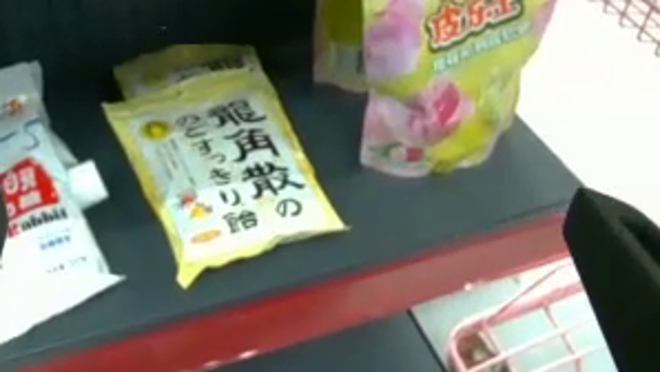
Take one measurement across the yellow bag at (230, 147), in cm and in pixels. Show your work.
Real size: about 13.2 cm
Edges: (141, 186), (288, 123)
Size in the image = sqrt((288 - 141)^2 + (186 - 123)^2) = 160 px
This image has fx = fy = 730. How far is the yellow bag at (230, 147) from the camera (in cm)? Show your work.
Depth = focal length * real size / size in the image = 730 * 13.2 / 160 = 60.2 cm
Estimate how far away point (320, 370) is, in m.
0.918
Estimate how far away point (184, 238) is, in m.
0.518
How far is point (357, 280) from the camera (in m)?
0.535
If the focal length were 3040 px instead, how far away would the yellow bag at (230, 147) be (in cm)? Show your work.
Depth = focal length * real size / size in the image = 3040 * 13.2 / 160 = 250.8 cm
